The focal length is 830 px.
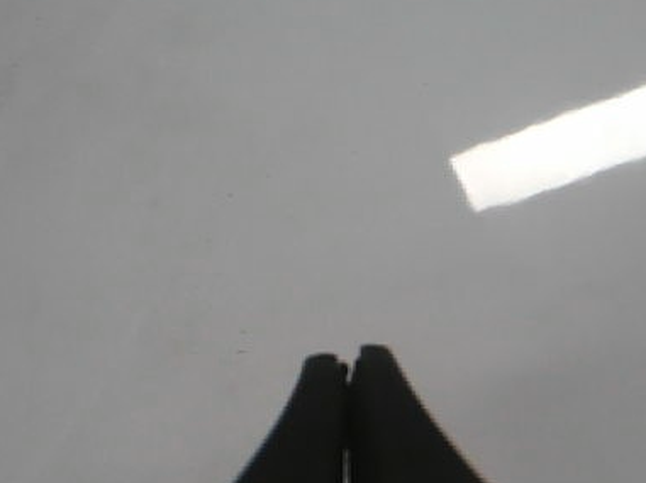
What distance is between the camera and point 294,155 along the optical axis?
29.8 centimetres

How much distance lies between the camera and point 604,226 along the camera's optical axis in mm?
245

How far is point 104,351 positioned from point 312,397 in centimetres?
22.8

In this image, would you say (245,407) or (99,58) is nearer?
(245,407)

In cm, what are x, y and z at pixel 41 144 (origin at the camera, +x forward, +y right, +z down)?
(35.4, -11.9, -4.1)

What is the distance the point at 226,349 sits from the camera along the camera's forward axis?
0.291m

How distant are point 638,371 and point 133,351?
17.3 centimetres

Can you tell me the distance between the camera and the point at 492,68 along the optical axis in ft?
0.892

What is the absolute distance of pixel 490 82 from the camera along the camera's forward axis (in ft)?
0.889

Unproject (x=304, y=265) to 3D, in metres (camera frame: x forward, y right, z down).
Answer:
(0.285, -0.006, 0.008)

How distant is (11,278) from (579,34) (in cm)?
23.7

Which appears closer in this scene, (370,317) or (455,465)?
(455,465)

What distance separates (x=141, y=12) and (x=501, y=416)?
0.221 metres

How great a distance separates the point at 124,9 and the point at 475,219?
18.6 cm

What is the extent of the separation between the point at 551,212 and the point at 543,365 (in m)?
0.046

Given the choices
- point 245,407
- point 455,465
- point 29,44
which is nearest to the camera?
point 455,465

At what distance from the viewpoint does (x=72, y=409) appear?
312mm

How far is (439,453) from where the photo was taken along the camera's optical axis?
88 mm

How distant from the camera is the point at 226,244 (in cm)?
30.1

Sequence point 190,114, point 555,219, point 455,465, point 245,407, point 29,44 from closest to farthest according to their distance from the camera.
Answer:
point 455,465 → point 555,219 → point 245,407 → point 190,114 → point 29,44

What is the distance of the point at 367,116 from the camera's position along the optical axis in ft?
0.947

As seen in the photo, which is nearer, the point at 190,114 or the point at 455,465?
the point at 455,465

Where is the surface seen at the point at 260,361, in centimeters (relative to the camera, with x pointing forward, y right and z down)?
(28.4, -2.1, 4.0)
